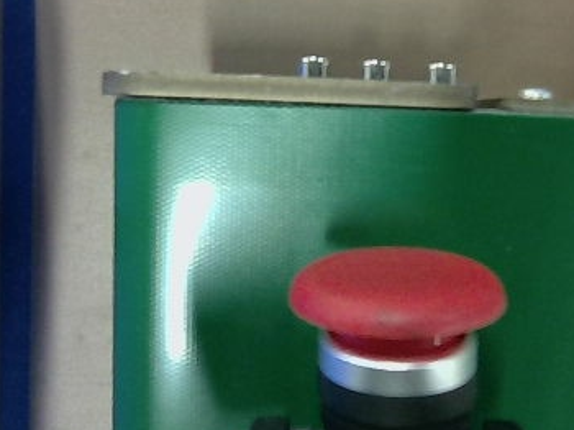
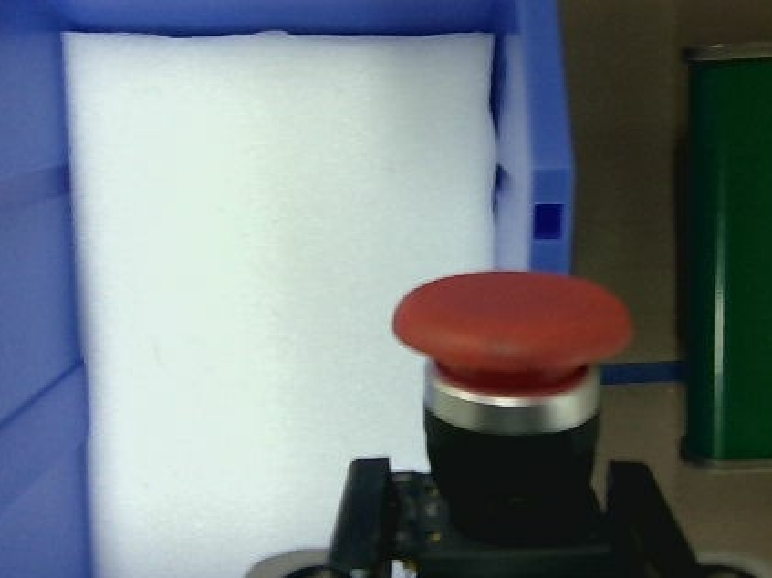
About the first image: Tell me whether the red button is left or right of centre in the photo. right
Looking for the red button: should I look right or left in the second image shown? right
